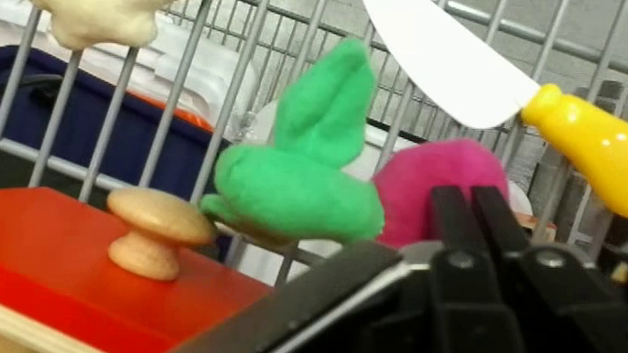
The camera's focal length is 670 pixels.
(1) Need depth of the plushy at pixel x=412, y=187 from the camera.
1) 9cm
2) 5cm
3) 2cm
4) 18cm
Solution: 4) 18cm
(2) Need depth of the surface at x=171, y=264 from the camera.
1) 20cm
2) 10cm
3) 37cm
Solution: 1) 20cm
(3) Need depth of the surface at x=138, y=232 from the camera.
1) 31cm
2) 19cm
Solution: 2) 19cm
(4) Need depth of the surface at x=582, y=8 from the camera.
1) 92cm
2) 193cm
Solution: 1) 92cm
(5) Need depth of the surface at x=593, y=174 from the camera.
1) 15cm
2) 10cm
3) 22cm
Solution: 3) 22cm
(6) Need depth of the surface at x=549, y=260 from the camera.
1) 20cm
2) 13cm
Solution: 2) 13cm
(7) how far is it the surface at x=582, y=8 to the surface at x=128, y=197
1) 345cm
2) 174cm
3) 685cm
4) 88cm
Solution: 4) 88cm
